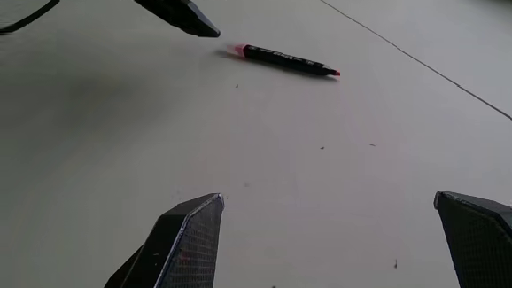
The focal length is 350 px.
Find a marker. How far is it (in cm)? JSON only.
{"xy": [246, 51], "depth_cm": 34.0}
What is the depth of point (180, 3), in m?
0.271
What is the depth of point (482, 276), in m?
0.078
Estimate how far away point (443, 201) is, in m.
0.099
